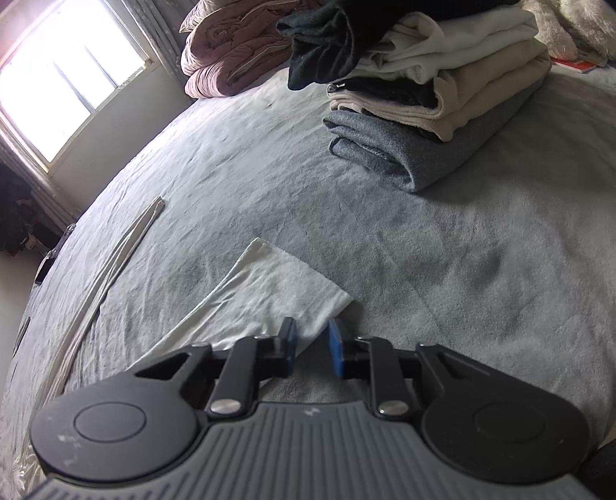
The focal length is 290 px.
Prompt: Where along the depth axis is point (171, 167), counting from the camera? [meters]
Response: 0.561

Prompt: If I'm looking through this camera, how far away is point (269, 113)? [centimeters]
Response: 44.5

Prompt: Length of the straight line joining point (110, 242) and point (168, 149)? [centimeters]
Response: 40.5

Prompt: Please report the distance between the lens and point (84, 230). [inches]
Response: 32.9

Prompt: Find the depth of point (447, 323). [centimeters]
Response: 12.5

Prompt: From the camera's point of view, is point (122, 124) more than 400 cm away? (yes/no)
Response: no

